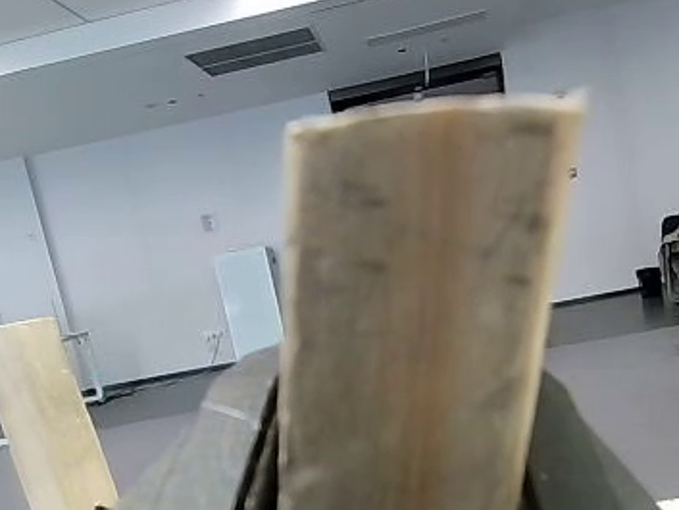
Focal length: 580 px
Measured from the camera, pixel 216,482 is 60 mm away.
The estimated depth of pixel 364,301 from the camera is 58 mm.
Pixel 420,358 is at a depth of 57 mm.
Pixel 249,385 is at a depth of 71 mm.
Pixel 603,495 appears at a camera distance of 56 mm.
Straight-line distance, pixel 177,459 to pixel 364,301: 27 mm.
